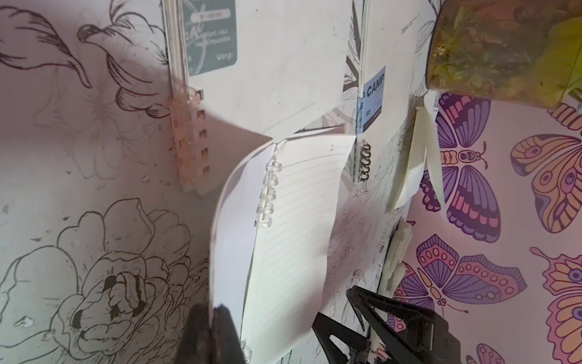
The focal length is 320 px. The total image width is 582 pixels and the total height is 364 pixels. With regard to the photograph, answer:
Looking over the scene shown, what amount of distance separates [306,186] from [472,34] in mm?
437

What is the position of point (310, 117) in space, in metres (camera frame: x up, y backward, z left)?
(0.047, -0.250, -0.012)

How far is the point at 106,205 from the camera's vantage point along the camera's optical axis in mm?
127

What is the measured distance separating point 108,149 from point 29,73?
0.134ft

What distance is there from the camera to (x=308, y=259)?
33.4 cm

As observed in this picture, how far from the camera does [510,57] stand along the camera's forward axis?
545 millimetres

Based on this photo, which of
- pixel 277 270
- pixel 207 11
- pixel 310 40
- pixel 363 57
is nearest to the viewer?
pixel 207 11

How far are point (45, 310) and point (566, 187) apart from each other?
0.83m

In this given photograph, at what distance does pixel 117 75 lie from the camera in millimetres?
114

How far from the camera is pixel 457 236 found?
0.80 m

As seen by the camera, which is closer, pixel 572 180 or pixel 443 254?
pixel 572 180

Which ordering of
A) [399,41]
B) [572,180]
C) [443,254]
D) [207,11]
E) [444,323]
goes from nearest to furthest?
[207,11] < [444,323] < [399,41] < [572,180] < [443,254]

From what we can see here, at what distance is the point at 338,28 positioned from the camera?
0.25m

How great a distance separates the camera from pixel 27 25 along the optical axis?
0.08 metres

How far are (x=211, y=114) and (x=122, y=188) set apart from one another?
0.06 meters

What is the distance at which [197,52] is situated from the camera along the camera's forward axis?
0.449 ft

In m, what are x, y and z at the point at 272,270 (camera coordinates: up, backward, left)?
(-0.066, -0.272, 0.018)

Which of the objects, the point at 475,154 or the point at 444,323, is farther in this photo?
the point at 475,154

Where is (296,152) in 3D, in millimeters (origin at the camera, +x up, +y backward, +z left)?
(22, -250, -2)

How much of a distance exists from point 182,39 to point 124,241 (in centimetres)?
9.2

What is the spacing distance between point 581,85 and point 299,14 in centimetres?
47.9

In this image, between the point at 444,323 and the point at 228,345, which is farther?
the point at 444,323

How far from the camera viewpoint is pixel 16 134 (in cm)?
8.9
